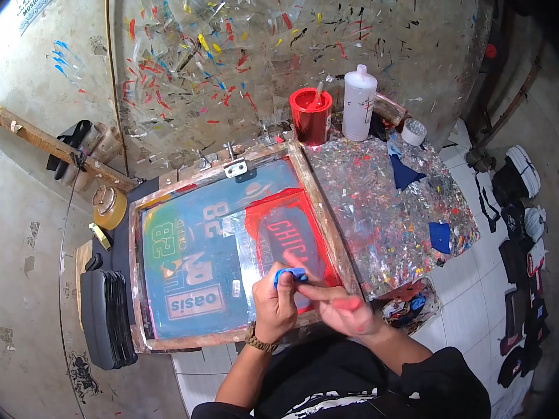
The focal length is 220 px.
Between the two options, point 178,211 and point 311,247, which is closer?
point 311,247

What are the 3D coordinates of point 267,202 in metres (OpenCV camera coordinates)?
(-0.031, -0.017, 0.548)

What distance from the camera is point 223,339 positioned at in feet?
1.26

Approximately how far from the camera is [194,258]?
51.6 cm

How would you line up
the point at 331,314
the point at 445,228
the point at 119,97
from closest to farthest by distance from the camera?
the point at 331,314
the point at 119,97
the point at 445,228

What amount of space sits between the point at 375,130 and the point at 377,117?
50 millimetres

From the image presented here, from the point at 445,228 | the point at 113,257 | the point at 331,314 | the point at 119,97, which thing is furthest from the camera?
the point at 113,257

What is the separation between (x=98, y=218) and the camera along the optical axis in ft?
1.83

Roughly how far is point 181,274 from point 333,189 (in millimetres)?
452

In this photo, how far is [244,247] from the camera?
50.6 centimetres

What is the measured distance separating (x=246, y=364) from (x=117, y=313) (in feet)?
1.42

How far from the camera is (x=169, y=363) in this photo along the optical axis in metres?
0.93

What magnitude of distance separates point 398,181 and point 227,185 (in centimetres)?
48.2

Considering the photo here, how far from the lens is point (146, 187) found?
2.157 ft

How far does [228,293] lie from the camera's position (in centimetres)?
46.4

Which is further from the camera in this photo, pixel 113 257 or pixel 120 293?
pixel 113 257

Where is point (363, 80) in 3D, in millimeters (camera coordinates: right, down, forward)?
(204, -306, 416)

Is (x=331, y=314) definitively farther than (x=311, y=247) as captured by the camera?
No

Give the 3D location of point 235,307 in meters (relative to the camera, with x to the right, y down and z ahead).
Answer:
(-0.099, 0.222, 0.449)

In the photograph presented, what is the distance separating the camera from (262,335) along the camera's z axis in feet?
0.91

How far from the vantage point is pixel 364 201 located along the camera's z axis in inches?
20.45

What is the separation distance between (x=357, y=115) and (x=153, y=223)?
665 mm

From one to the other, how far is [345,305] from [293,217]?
0.32 metres
